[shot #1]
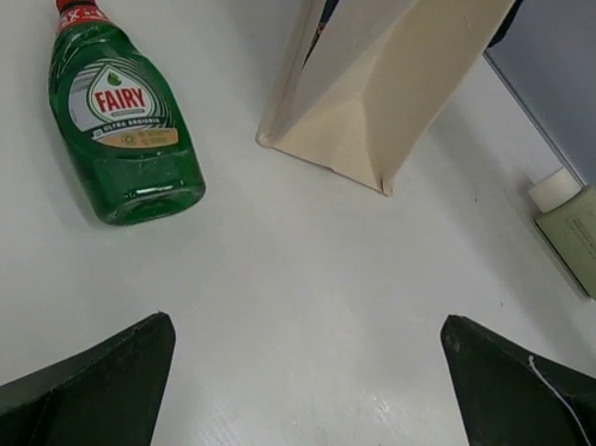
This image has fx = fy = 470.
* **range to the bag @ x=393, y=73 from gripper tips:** 288 millimetres
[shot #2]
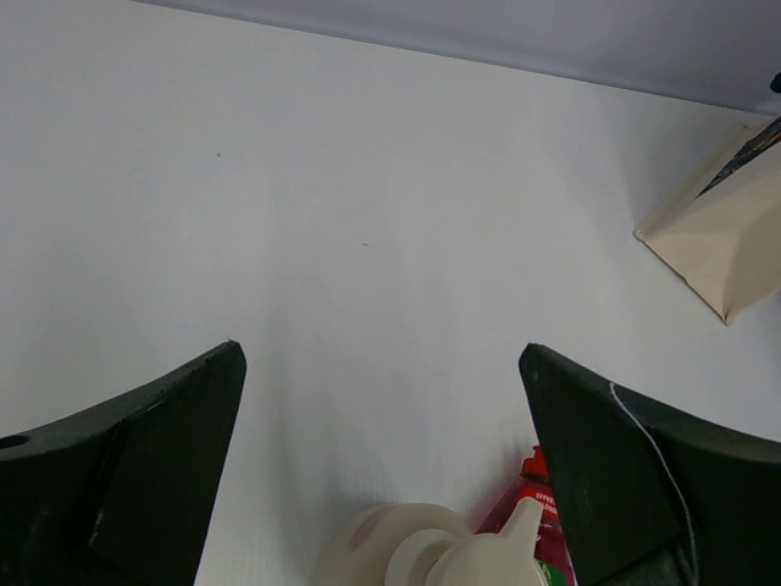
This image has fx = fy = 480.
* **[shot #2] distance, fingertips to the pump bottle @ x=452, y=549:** 82 millimetres
